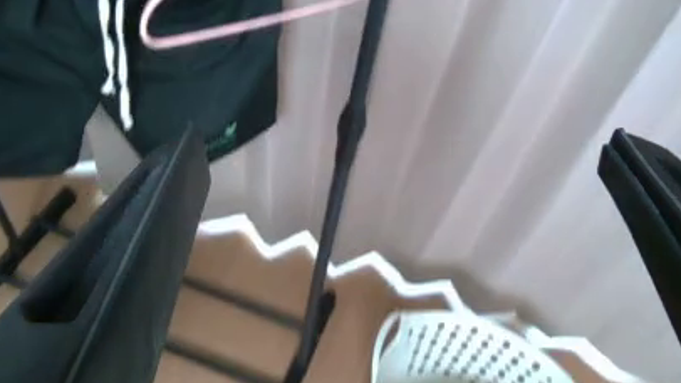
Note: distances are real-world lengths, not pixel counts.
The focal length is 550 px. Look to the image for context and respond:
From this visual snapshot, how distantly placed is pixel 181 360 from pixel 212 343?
7.5 cm

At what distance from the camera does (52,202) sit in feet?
4.85

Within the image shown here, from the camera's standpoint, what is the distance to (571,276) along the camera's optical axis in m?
1.22

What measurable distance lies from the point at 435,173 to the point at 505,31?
14.75 inches

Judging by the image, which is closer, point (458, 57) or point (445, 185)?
point (458, 57)

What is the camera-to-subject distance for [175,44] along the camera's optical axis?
72.8cm

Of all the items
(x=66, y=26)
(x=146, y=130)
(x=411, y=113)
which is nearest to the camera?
(x=66, y=26)

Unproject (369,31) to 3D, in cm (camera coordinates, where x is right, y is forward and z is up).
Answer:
(3.2, 57.1, 16.9)

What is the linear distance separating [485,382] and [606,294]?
343 mm

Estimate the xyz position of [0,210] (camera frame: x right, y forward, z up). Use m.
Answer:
(-0.765, 1.272, -0.043)

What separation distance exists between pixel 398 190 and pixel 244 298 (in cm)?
48.6

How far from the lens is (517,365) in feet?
3.81

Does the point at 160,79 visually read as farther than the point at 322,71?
No

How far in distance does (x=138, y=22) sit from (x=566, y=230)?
885mm

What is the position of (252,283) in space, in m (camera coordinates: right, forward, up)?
(-0.222, 1.429, -0.234)

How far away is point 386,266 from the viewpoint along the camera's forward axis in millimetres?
1479

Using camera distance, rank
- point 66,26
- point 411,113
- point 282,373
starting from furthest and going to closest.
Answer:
point 282,373 > point 411,113 > point 66,26

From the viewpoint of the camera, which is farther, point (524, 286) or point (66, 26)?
point (524, 286)

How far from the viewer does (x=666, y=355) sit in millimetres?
1318

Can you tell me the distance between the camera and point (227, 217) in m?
1.53

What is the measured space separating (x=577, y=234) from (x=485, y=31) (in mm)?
502

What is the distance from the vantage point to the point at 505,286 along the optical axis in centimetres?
133.3

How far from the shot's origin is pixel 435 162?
1114mm
